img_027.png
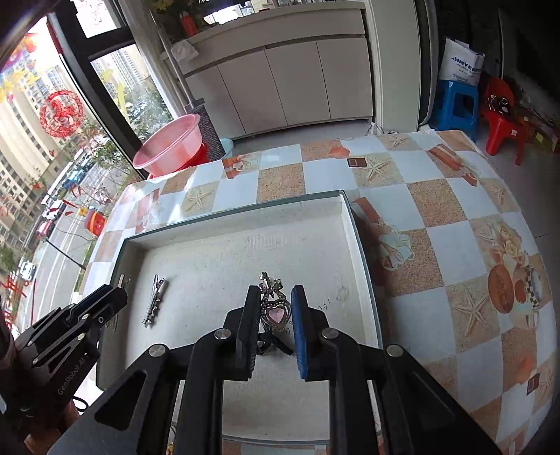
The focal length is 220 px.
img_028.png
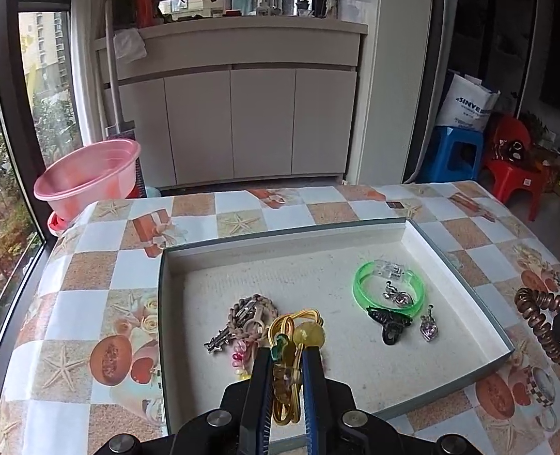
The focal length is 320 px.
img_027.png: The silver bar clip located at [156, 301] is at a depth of 21.7 cm.
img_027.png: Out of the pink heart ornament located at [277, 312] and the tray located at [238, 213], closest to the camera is the pink heart ornament.
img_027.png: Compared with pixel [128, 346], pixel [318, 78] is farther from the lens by 77.0 cm.
